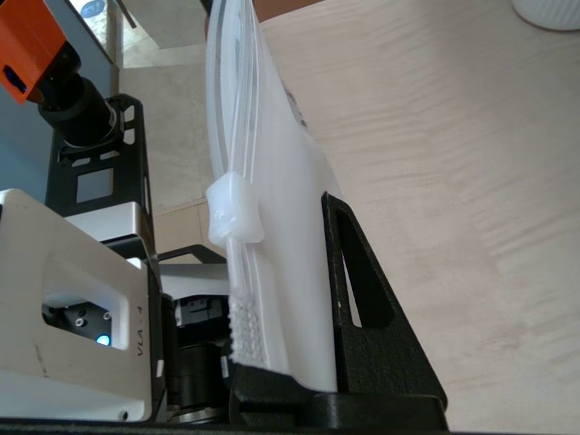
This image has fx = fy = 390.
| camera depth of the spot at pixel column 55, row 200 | 572 mm. |
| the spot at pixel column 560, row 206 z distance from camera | 280 mm. |
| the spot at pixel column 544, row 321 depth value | 248 mm. |
